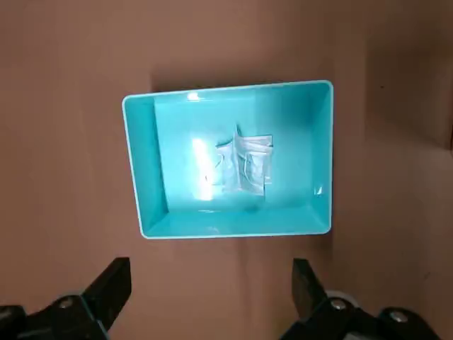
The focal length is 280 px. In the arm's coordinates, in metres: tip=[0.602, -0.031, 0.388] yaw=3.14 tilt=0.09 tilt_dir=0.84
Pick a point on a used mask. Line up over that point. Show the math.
Used mask: at (245, 166)
Where the gripper would land: (238, 161)
Gap right in the image ≈ 0.015 m
Gap up in the image ≈ -0.008 m
Image right, in the arm's axes = (cos(yaw), sin(yaw)) = (cos(3.14), sin(3.14)) = (-1.000, 0.002)
Image up, in the arm's axes = (-sin(yaw), cos(yaw)) = (-0.002, -1.000)
Move = gap right × image right + gap up × image up = 0.015 × (-1.000, 0.002) + (-0.008) × (-0.002, -1.000) = (-0.015, 0.008) m
Target = tip + move = (0.602, -0.031) + (-0.015, 0.008) = (0.587, -0.023) m
Length of the move = √((-0.015)² + 0.008²) = 0.017 m
Lined up to begin with (within 0.02 m)? 0.017 < 0.02, so yes
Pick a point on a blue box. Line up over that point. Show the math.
Blue box: at (144, 166)
Where the gripper would land: (238, 161)
Gap right in the image ≈ -0.164 m
Gap up in the image ≈ 0.002 m
Image right, in the arm's axes = (cos(yaw), sin(yaw)) = (cos(3.14), sin(3.14)) = (-1.000, 0.002)
Image up, in the arm's axes = (-sin(yaw), cos(yaw)) = (-0.002, -1.000)
Move = gap right × image right + gap up × image up = -0.164 × (-1.000, 0.002) + 0.002 × (-0.002, -1.000) = (0.164, -0.002) m
Target = tip + move = (0.602, -0.031) + (0.164, -0.002) = (0.766, -0.033) m
Length of the move = √(0.164² + (-0.002)²) = 0.164 m
Lined up to begin with (within 0.02 m)? 0.164 ≥ 0.02, so no
